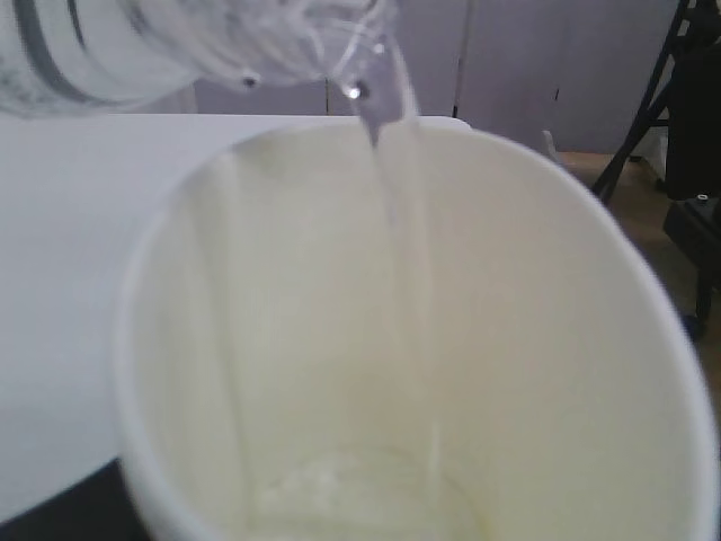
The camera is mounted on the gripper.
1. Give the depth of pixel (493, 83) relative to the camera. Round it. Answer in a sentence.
The camera is 161 cm from pixel (493, 83).
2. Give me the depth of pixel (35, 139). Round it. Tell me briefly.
Looks like 55 cm.
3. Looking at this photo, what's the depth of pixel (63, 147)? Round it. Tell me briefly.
Somewhere near 53 cm.
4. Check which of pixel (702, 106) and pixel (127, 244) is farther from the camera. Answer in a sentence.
The farther one is pixel (702, 106).
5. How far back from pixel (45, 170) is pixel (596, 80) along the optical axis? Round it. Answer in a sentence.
That's about 117 cm.
